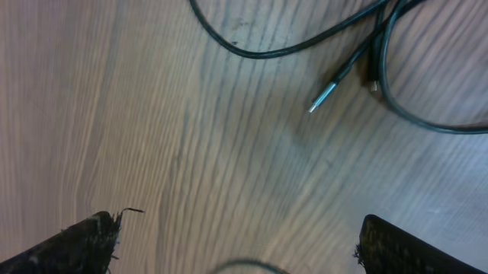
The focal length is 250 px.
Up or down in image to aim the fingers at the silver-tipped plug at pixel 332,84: Up.
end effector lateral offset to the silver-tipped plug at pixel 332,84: 69 millimetres to the right.
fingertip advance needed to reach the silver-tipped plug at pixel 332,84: 118 millimetres.
